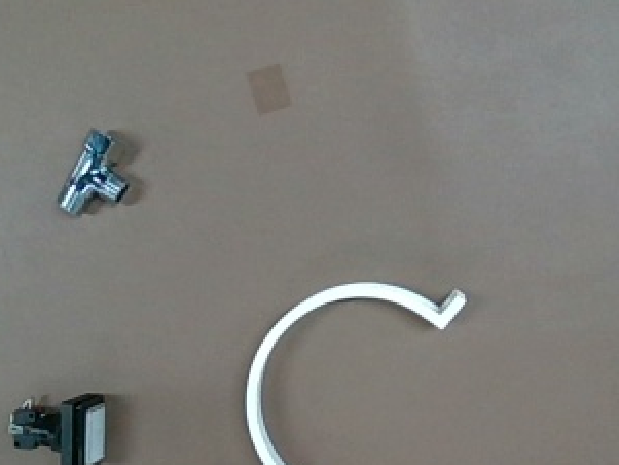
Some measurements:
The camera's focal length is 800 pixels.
- Need depth of the point at (599, 332) from the camera.
(A) 171.0 centimetres (B) 95.9 centimetres (C) 53.8 centimetres
- C
- Work out how far the point at (599, 332) is from the point at (110, 231).
(A) 126.5 centimetres (B) 34.5 centimetres (C) 18.0 centimetres (D) 66.0 centimetres
- B
- How much distance separates the camera from the point at (110, 231)?
(A) 36.2 centimetres (B) 55.6 centimetres
- B
- Find out if the point at (358, 453) is farther than 20 centimetres from the camera
(A) Yes (B) No
- A
- What's the z-distance of the point at (297, 404) from the camera?
(A) 29.4 centimetres (B) 55.0 centimetres
- B
- How far back from the lens is the point at (237, 338)?
(A) 29.7 centimetres (B) 55.2 centimetres
- B
- How far does the camera sit from the point at (264, 418)?
(A) 32.7 centimetres (B) 55.0 centimetres
- B
- What's the z-distance of the point at (578, 326) from the camera?
(A) 53.9 centimetres (B) 27.3 centimetres
- A
